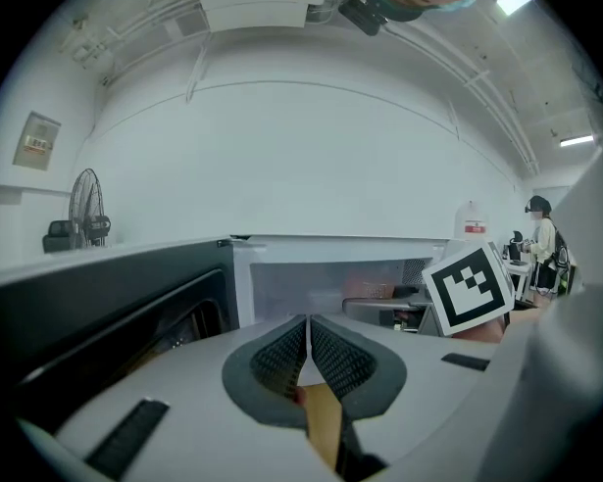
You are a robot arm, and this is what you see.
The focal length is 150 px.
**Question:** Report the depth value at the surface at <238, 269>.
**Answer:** 14.6 centimetres

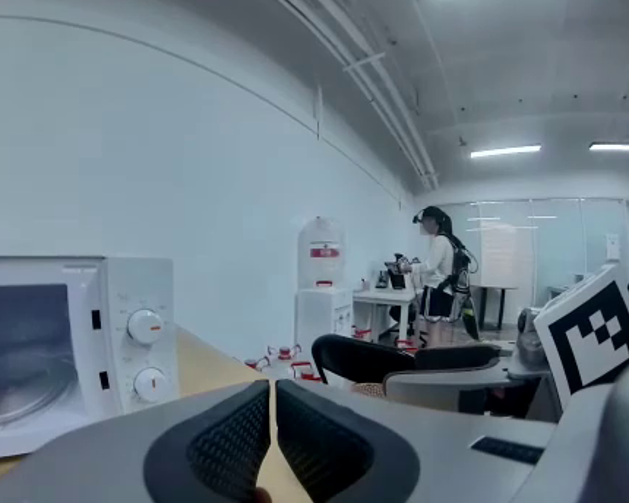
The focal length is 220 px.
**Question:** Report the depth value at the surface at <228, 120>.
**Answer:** 109.7 centimetres

